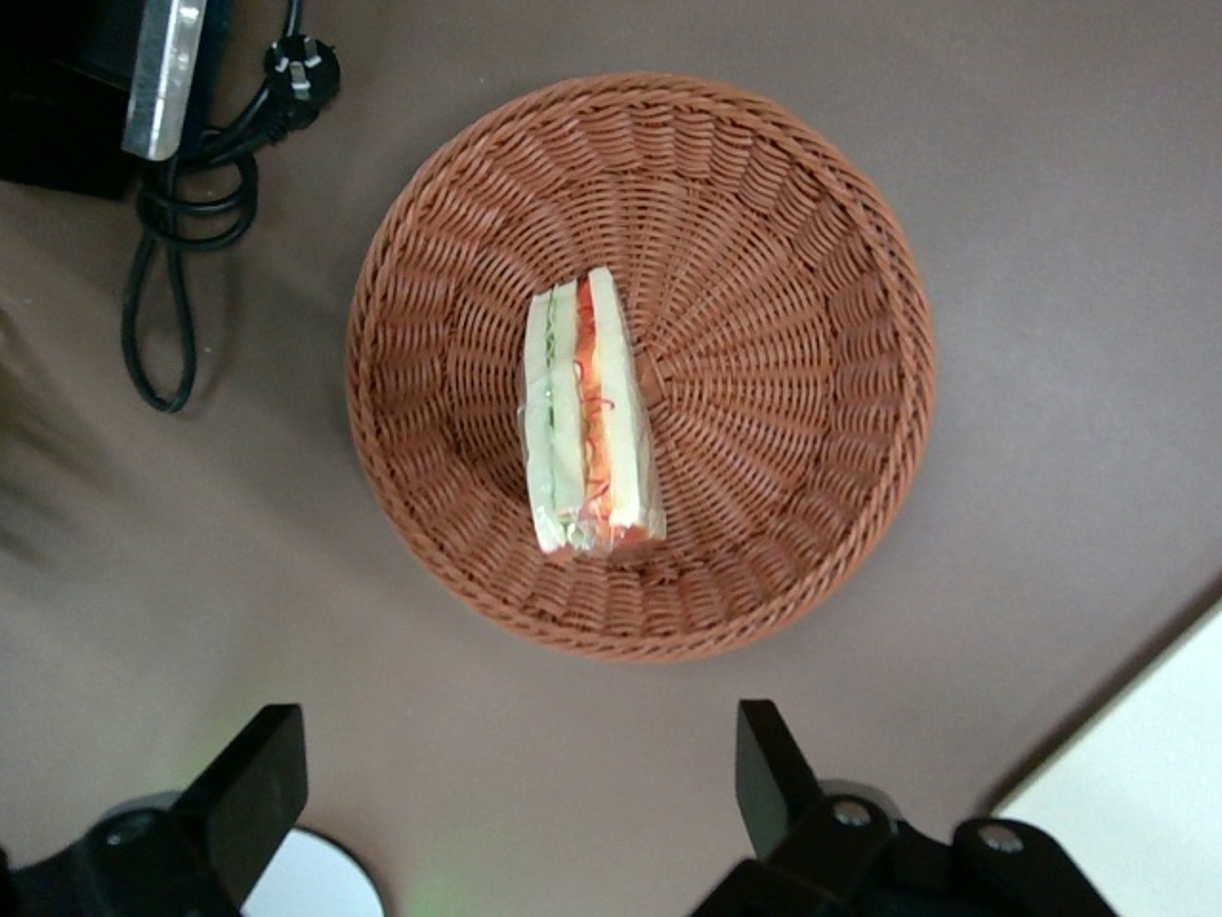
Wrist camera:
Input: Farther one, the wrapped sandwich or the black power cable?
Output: the black power cable
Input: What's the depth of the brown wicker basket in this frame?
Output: 15.3 inches
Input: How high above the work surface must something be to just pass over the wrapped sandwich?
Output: 5.0 inches
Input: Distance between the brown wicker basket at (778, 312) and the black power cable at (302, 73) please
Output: 10.8 inches
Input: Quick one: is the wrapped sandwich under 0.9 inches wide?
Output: no
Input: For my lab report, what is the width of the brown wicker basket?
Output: 11.4 inches
